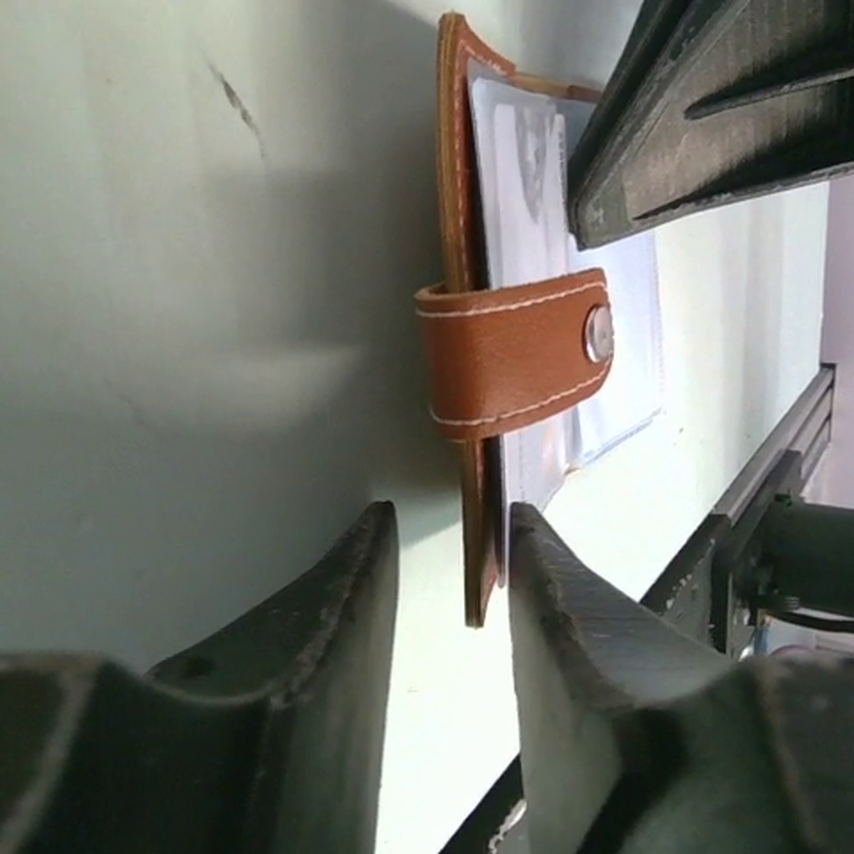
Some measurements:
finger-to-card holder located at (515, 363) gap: 0.03 m
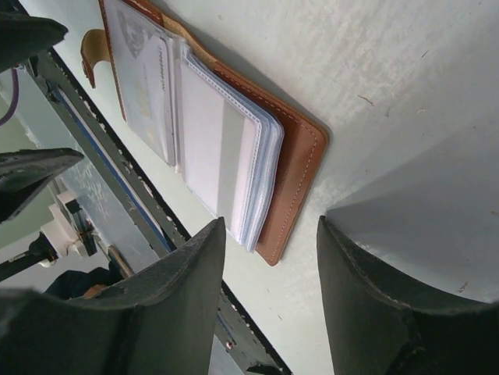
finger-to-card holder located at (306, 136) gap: 0.05 m
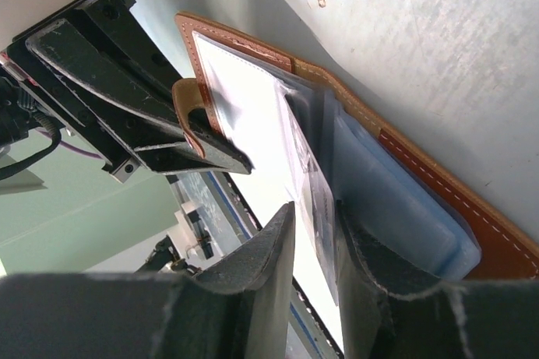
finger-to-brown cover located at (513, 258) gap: 0.08 m
